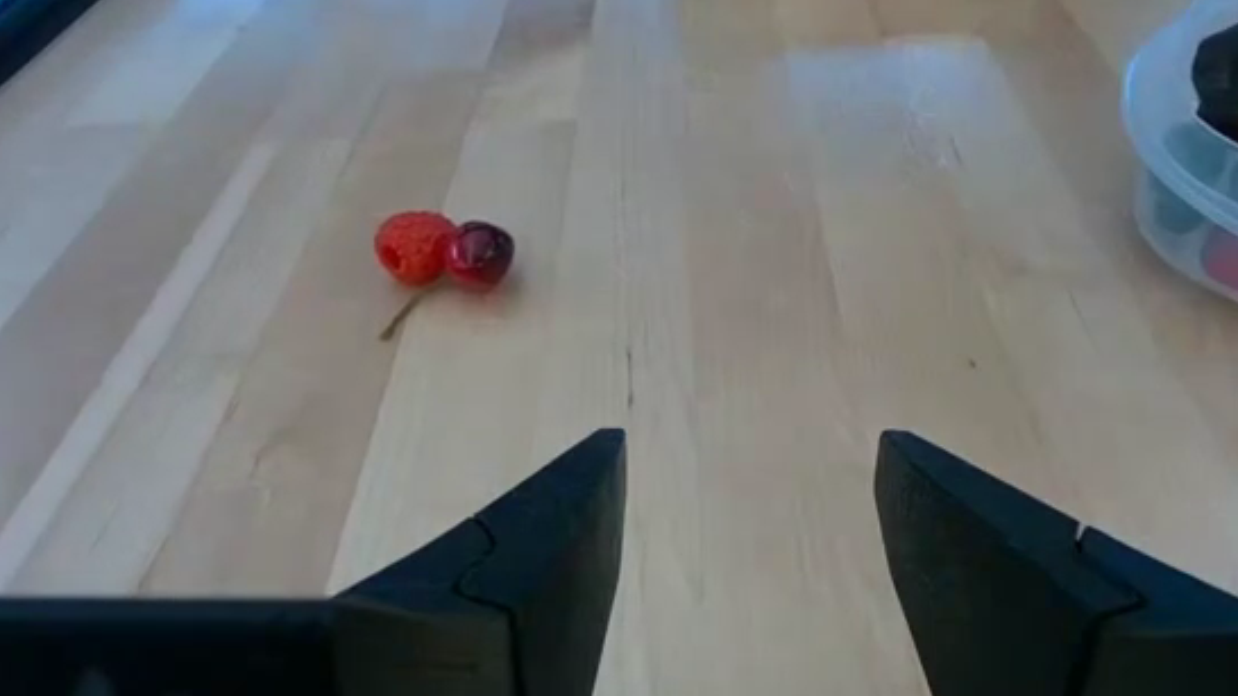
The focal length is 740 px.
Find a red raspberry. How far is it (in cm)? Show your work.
Location: (418, 232)
Endpoints: (400, 283), (423, 211)
Size in the image = √((423 - 400)² + (283 - 211)²) = 76 px
Physical size ≈ 2.5 cm
Depth = focal length × physical size / size in the image = 740 × 2.5 / 76 = 24.3 cm
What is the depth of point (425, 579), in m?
0.063
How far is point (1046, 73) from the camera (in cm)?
31.8
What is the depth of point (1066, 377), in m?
0.212
